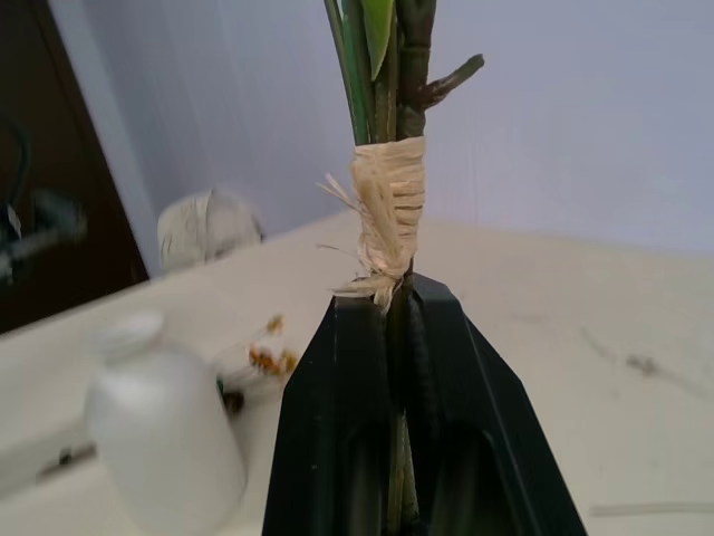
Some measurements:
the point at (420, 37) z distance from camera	7.8 centimetres
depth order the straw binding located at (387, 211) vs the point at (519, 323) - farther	the point at (519, 323)
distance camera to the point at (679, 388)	32.7 centimetres
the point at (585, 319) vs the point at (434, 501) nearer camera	the point at (434, 501)
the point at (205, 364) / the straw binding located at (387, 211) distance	21.7 centimetres
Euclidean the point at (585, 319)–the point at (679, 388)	11.3 centimetres
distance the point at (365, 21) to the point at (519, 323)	41.8 centimetres
